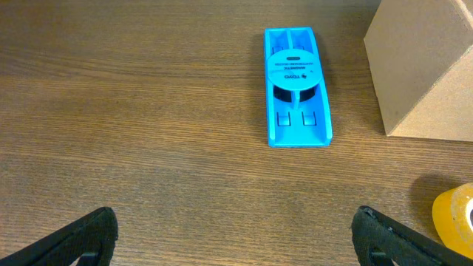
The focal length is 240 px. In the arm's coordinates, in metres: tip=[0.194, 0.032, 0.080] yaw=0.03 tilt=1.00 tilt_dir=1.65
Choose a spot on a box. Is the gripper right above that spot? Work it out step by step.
Box: at (419, 35)
Where the gripper would land: (244, 245)
Error right in the image ≈ 0.131 m
Error up in the image ≈ 0.130 m
Image right, in the arm's axes = (cos(yaw), sin(yaw)) = (cos(0.03), sin(0.03)) = (1.000, 0.030)
Image up, in the arm's axes = (-sin(yaw), cos(yaw)) = (-0.030, 1.000)
Move = error right · image right + error up · image up = 0.131 · (1.000, 0.030) + 0.130 · (-0.030, 1.000) = (0.127, 0.134) m
Goal = tip + move = (0.194, 0.032) + (0.127, 0.134) = (0.321, 0.166) m
Distance to move = √(0.127² + 0.134²) = 0.185 m
Lined up (within 0.02 m)? 0.185 ≥ 0.02, so no
